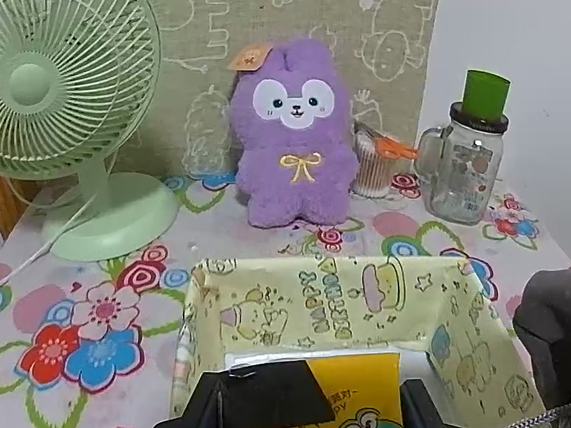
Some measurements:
Please work out how wide the purple plush rabbit is. (Unit: mm)

123

How far back from the lens is the green desk fan? (Unit: mm)

245

distance camera the purple plush rabbit
(Unit: mm)

441

